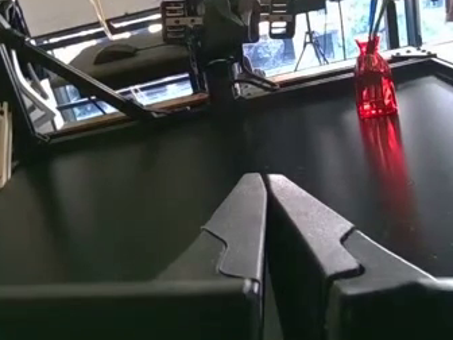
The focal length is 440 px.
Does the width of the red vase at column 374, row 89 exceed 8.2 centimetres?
nope
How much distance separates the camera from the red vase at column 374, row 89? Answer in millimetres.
614
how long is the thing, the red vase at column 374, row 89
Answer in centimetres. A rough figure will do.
10
